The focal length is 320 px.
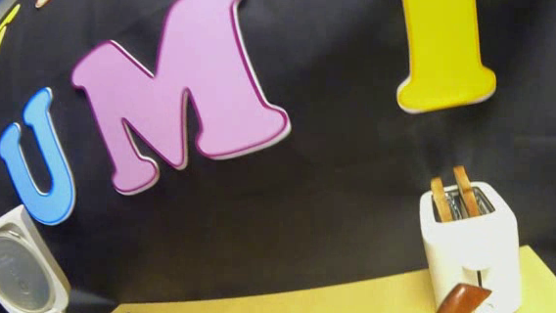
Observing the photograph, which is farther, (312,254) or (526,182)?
(312,254)

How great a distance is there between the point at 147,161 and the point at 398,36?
0.437 metres

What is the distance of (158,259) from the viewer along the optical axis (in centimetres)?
61.8

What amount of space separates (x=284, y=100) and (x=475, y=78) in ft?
0.931

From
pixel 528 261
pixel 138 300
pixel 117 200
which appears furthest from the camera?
pixel 138 300

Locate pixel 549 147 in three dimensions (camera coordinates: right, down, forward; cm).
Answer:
(43.4, -4.2, 37.5)

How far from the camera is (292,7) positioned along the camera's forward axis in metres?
0.396

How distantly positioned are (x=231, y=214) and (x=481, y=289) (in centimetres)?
42.5

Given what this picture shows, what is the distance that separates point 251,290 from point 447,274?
437mm

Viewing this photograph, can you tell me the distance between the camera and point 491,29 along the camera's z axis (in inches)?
14.06

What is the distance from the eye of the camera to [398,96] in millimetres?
422

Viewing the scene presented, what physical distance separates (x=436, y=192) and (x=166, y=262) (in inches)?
21.93

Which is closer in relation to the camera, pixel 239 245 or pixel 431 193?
pixel 431 193

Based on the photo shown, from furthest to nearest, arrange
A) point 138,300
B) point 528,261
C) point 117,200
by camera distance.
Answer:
point 138,300, point 117,200, point 528,261

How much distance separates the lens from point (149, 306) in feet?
2.401

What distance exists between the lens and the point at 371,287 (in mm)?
507

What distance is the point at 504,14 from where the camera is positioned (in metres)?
0.341

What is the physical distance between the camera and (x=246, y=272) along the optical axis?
0.594m

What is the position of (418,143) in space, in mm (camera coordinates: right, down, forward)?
(214, -29, 451)

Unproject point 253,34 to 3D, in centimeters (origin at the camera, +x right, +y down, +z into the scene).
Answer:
(-4.6, -19.4, 41.5)

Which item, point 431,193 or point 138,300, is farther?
point 138,300

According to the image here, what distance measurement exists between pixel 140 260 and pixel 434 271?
0.603 metres

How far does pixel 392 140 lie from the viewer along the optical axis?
452 millimetres
